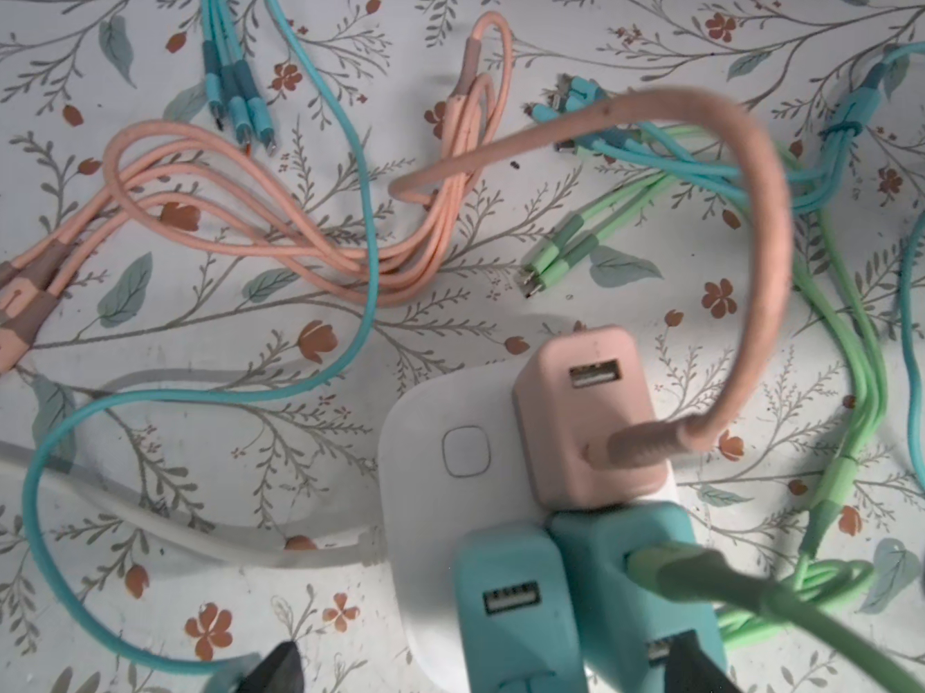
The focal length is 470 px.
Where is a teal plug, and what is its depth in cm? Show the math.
Pixel: (512, 595)
Opposite edges: (469, 681), (581, 662)
Size in the image = sqrt((581 - 469)**2 + (681 - 662)**2) = 114 px
Real size ~ 2.5 cm
Distance = focal length * real size / size in the image = 470 * 2.5 / 114 = 10.3 cm
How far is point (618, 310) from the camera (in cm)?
20.0
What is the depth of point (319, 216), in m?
0.196
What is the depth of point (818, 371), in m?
0.203
